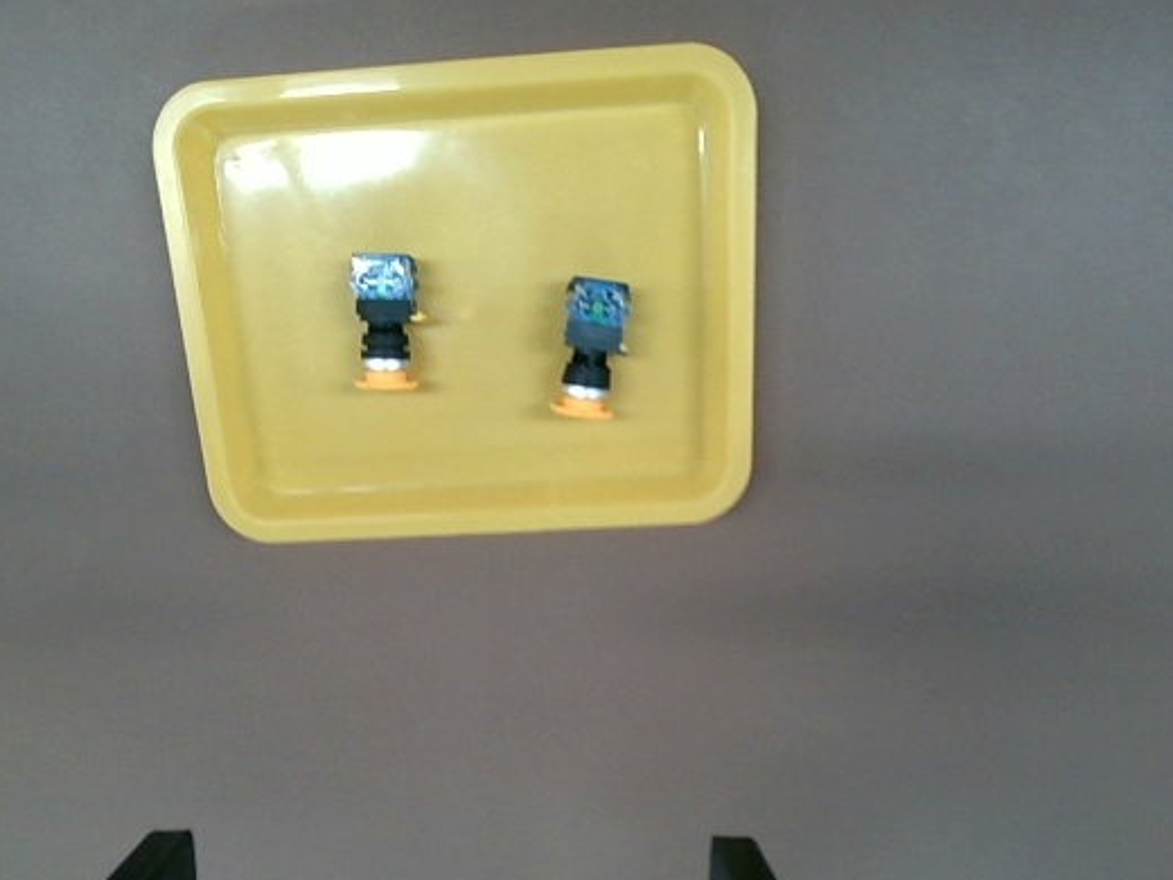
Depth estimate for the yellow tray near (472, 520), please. About 0.550 m
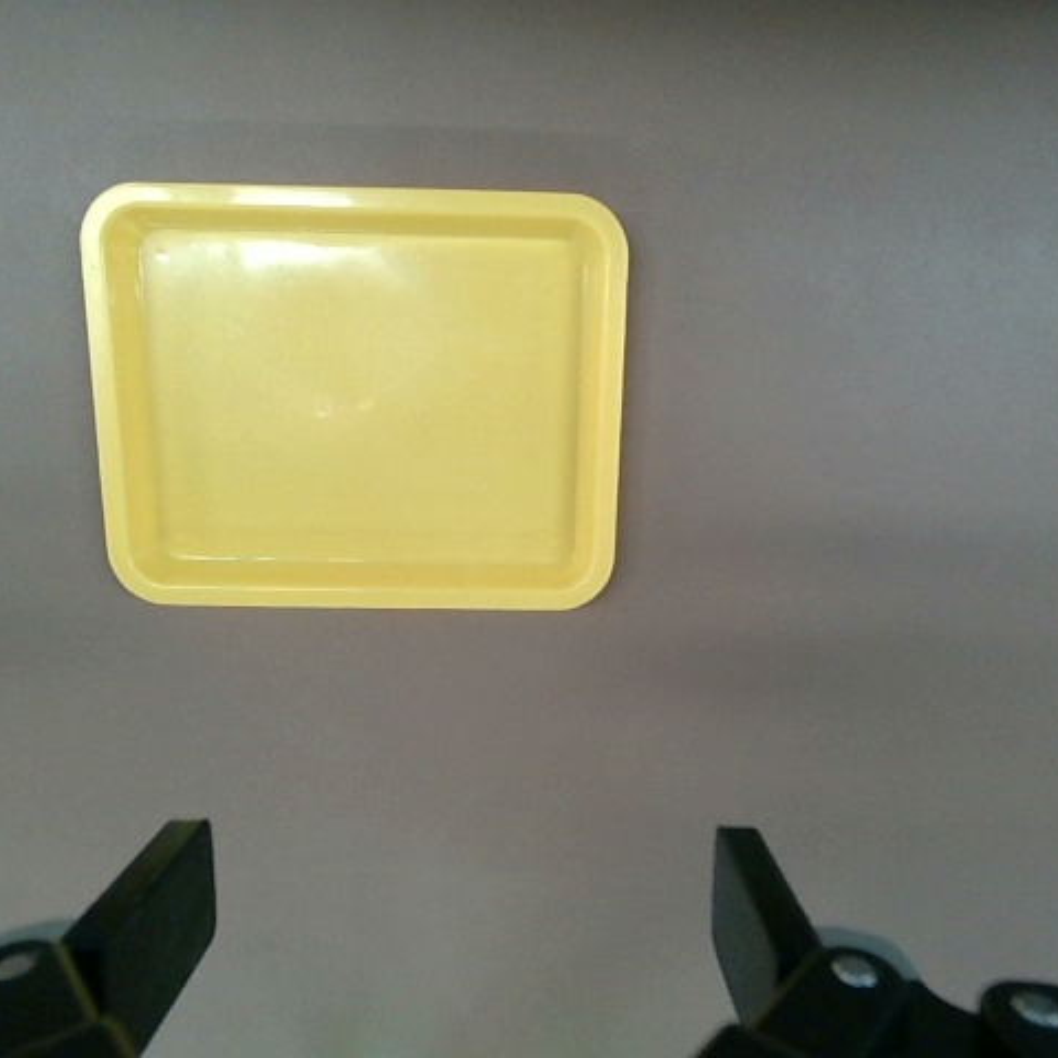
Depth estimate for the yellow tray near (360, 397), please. About 0.568 m
